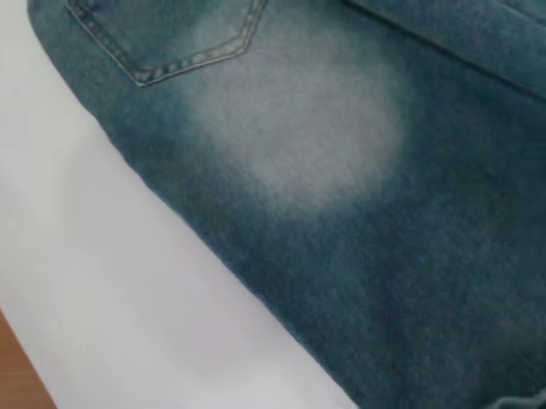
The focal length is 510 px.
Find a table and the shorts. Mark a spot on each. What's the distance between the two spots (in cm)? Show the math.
Table: pixel (103, 282), depth ≈ 24.1 cm
Shorts: pixel (341, 170), depth ≈ 20.8 cm
Difference across the image ≈ 11.8 cm
Depth difference = 24.1 - 20.8 = 3.3 cm
Straight-line distance = sqrt(difference across the image^2 + depth difference^2) = sqrt(11.8^2 + 3.3^2) = 12.3 cm
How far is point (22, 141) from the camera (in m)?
0.30
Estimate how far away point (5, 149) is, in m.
0.30
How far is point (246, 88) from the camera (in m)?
0.24
